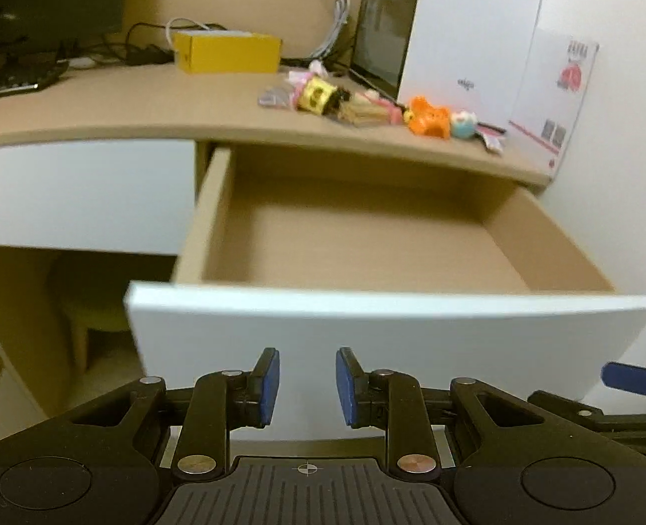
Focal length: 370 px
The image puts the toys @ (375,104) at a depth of 17.5 in.
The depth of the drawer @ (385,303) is 7.4 in.
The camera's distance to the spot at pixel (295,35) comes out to 29.8 in.
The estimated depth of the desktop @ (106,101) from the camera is 16.0 in.
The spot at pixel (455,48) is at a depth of 17.4 in.
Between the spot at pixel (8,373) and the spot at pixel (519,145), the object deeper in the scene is the spot at pixel (8,373).
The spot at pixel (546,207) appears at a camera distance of 17.5 in.
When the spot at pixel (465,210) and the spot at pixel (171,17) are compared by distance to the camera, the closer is the spot at pixel (465,210).
